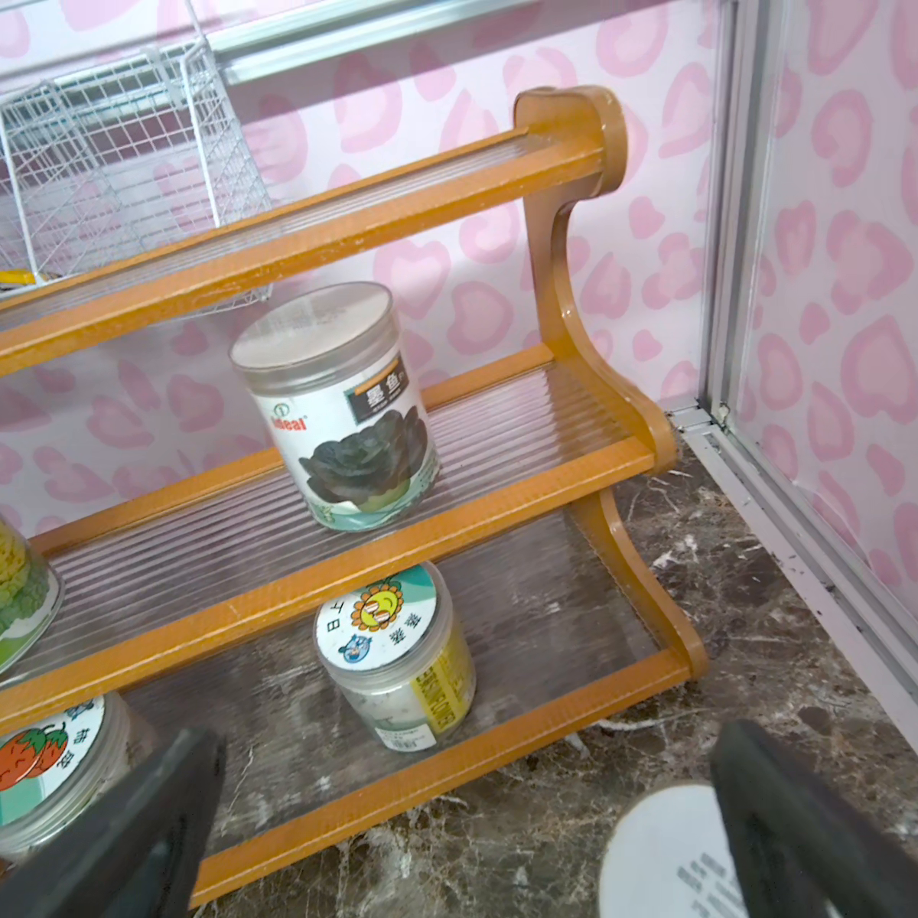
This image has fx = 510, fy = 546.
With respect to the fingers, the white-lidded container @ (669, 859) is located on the right.
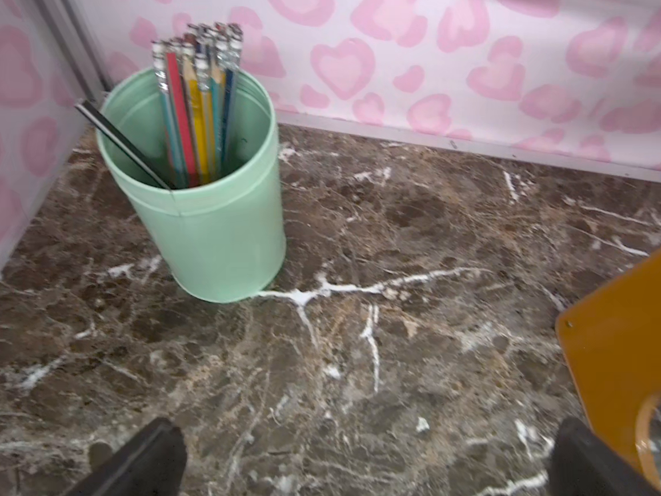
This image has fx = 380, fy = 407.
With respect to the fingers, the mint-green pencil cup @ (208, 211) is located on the left.
